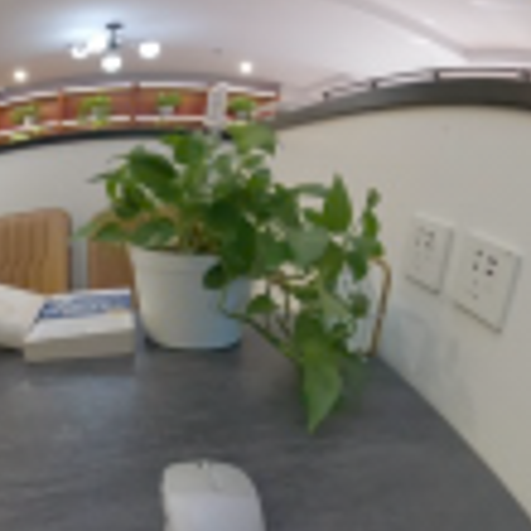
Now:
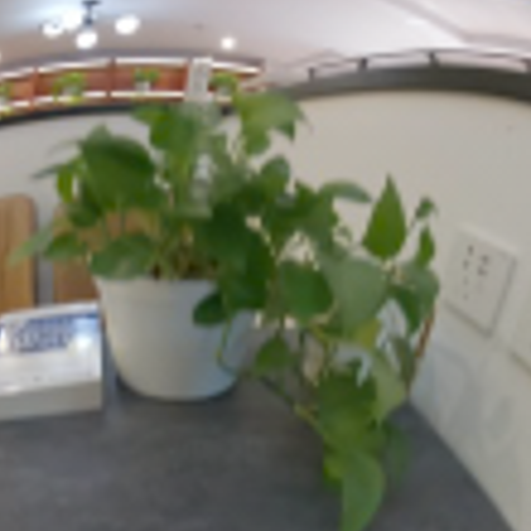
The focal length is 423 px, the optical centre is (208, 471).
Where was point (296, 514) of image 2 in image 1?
[278, 416]
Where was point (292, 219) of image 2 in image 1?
[270, 209]
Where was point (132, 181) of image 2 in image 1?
[161, 181]
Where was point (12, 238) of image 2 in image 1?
[48, 247]
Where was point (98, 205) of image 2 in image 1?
[136, 203]
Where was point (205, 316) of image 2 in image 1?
[211, 280]
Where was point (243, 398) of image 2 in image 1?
[245, 348]
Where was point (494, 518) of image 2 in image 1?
[451, 435]
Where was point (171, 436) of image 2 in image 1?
[185, 371]
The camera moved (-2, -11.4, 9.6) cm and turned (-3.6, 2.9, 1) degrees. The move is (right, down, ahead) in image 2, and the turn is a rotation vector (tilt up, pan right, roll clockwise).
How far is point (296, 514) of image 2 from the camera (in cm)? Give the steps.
In image 1: (278, 416)
Lens distortion: small
Without the rotation = (278, 416) rotated by (3.6, -2.9, -1) degrees = (256, 388)
Shift in y = 388 − 514 = -126 px
Pixels from centre = 388 − 471 = -83 px
Depth = (focal length × move down − pixels from centre × move ahead) / shift = (423 × (-11.4) − (-83) × 9.6) / (-126) = (-4822.2 − (-796.8)) / (-126) = -4025.4 / (-126) = 31.9 cm
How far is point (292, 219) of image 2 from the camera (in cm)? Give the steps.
In image 1: (270, 209)
Lens distortion: too large to triangulate
Depth ≈ 25.4 cm
